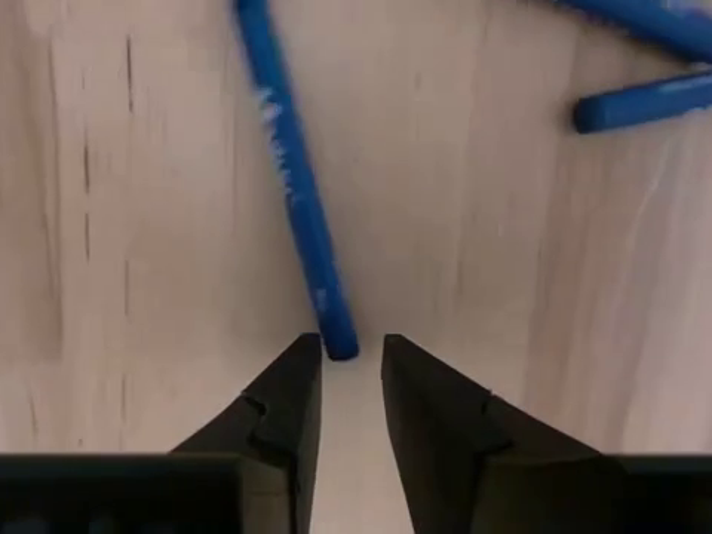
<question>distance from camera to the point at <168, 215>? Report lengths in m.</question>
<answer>about 0.101 m</answer>
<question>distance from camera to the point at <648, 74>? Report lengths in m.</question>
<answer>about 0.104 m</answer>
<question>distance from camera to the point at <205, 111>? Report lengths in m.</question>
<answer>about 0.097 m</answer>
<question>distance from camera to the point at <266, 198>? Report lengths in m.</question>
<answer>about 0.102 m</answer>
